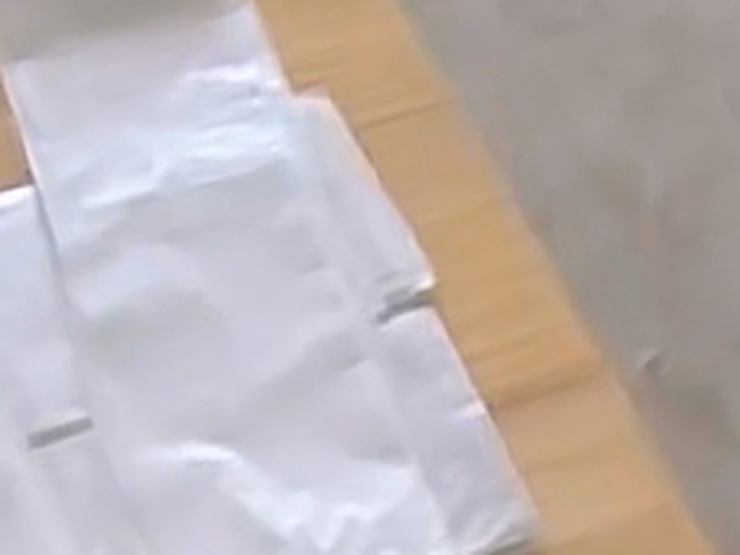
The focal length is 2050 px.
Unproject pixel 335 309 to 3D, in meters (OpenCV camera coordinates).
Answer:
(-0.010, 0.009, 0.593)

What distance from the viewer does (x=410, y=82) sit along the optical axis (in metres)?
0.641

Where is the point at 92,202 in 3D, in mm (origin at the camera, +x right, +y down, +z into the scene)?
(-83, -22, 614)

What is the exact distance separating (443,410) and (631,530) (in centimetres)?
6.1

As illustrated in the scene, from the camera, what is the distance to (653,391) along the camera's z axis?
111.6 cm

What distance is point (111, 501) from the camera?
56.1 centimetres

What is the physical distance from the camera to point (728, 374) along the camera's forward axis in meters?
1.128

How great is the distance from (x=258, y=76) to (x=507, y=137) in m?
0.587

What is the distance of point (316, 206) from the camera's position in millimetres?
612

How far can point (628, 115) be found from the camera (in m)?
1.215

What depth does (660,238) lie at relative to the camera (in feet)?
3.822

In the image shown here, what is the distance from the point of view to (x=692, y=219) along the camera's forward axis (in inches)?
46.24

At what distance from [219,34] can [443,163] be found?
0.087 m

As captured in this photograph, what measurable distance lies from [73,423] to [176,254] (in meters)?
0.060

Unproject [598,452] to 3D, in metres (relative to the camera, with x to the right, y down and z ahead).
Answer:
(0.064, 0.049, 0.578)

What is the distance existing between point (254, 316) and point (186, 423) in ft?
0.129

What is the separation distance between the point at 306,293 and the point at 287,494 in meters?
0.066

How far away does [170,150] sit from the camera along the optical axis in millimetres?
623
